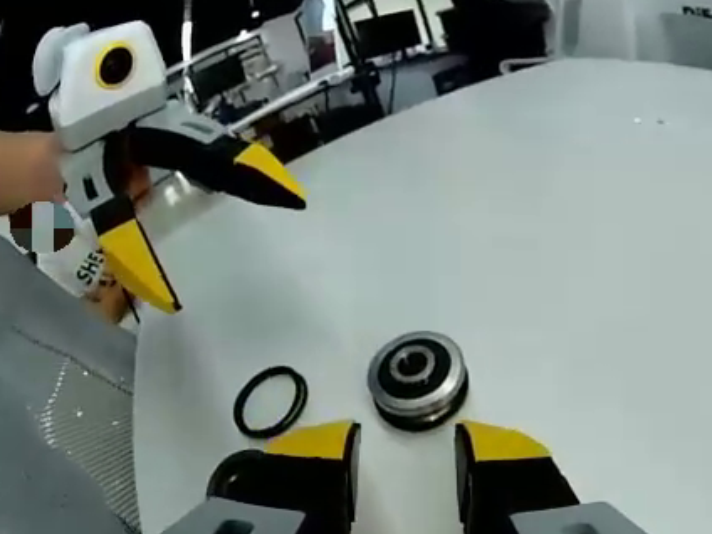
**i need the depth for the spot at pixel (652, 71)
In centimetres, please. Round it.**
The depth is 49 centimetres.

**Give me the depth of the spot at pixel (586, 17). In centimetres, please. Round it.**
Estimated at 136 centimetres.

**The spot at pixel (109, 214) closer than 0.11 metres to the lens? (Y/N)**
N

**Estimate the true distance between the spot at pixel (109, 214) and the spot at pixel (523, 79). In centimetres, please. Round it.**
Around 79 centimetres, point to point.

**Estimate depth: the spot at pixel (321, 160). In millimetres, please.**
The depth is 542 millimetres.

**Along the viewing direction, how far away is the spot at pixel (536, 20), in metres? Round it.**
Looks like 1.56 metres.

